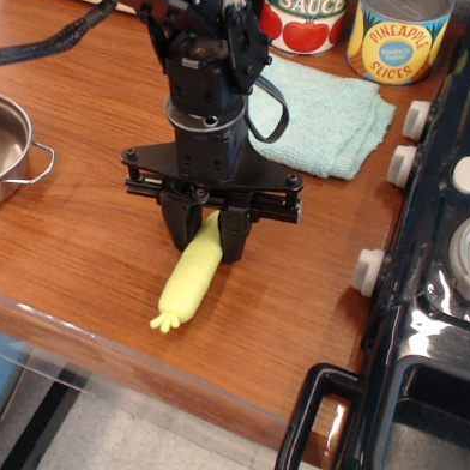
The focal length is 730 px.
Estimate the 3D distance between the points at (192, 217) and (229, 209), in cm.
3.9
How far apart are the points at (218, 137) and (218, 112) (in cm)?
1.8
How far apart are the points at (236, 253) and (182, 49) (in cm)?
13.6
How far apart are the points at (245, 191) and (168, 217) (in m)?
0.049
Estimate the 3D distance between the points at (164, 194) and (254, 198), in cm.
5.0
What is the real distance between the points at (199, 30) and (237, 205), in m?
0.120
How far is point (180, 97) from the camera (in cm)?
35.6
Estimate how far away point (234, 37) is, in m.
0.318
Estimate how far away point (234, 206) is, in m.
0.396
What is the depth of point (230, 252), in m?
0.425
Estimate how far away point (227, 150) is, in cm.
37.1
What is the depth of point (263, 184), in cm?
38.5
